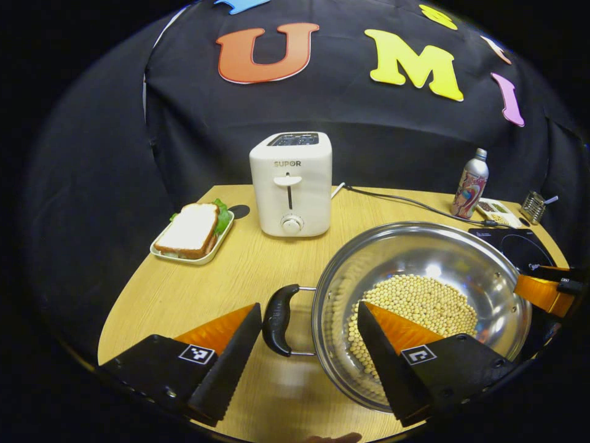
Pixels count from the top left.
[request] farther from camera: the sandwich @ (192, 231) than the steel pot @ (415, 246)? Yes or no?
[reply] yes
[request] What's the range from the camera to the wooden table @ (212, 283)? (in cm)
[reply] approx. 23.4 cm
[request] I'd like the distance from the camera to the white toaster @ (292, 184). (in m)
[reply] approx. 0.238 m
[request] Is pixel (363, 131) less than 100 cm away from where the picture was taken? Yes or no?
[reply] yes
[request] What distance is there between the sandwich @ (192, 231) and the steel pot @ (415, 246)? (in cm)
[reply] approx. 31.8 cm
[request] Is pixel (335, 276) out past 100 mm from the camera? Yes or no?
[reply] yes
